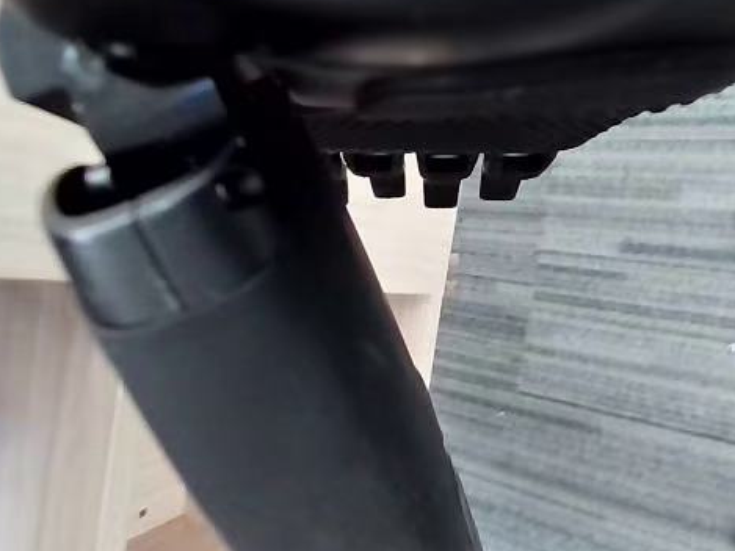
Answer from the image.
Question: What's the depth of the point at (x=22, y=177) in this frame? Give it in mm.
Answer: 176 millimeters

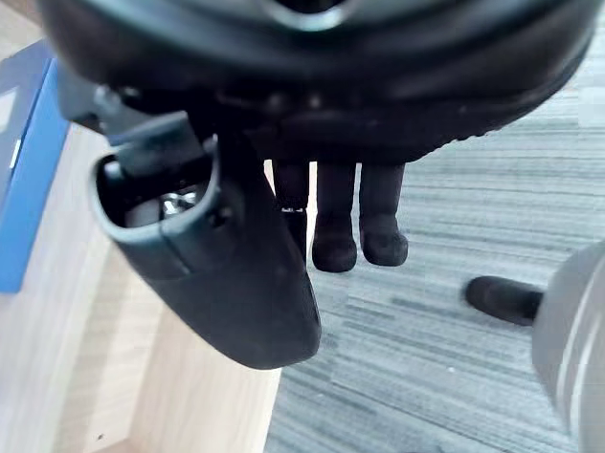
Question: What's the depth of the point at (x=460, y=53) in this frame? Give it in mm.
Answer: 46 millimeters

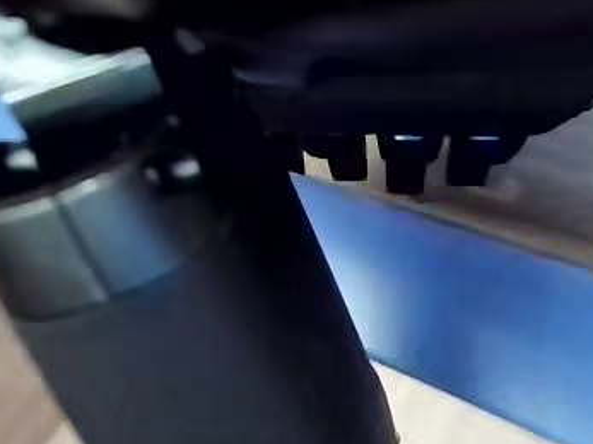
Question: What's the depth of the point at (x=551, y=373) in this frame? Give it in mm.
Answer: 76 millimeters

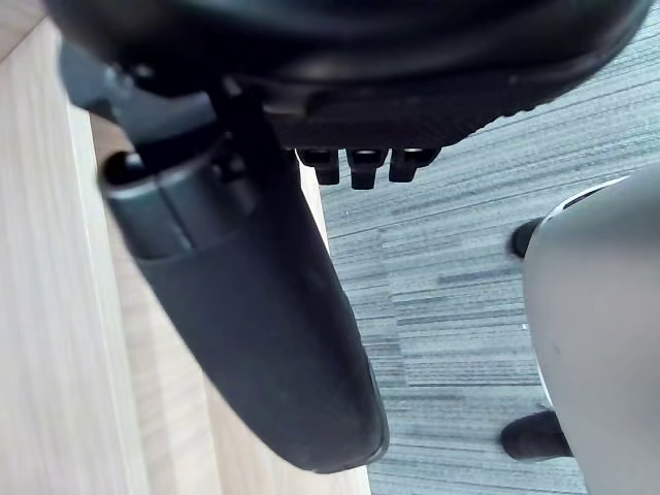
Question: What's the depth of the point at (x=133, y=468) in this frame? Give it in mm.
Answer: 268 millimeters

